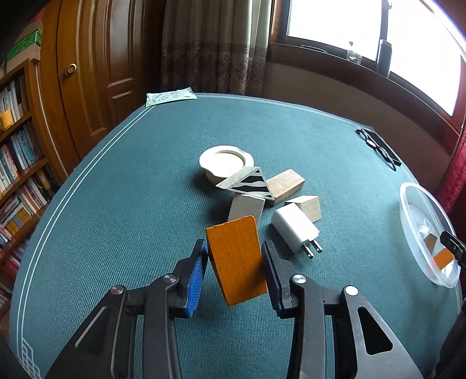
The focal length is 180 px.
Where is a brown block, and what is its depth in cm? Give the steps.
Location: (235, 255)
Edges: (213, 267), (261, 255)
Size in pixels = √((261 − 213)² + (267 − 255)²) = 49 px
Real size ≈ 2.8 cm
Depth = focal length × real size / size in pixels = 180 × 2.8 / 49 = 10.3 cm
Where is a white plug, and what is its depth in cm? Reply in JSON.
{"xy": [290, 221], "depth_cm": 16.0}
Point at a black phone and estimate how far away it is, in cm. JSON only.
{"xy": [372, 134], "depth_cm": 41.3}
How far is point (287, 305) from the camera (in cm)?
6.3
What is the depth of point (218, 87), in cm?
80.1
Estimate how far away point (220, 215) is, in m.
0.186
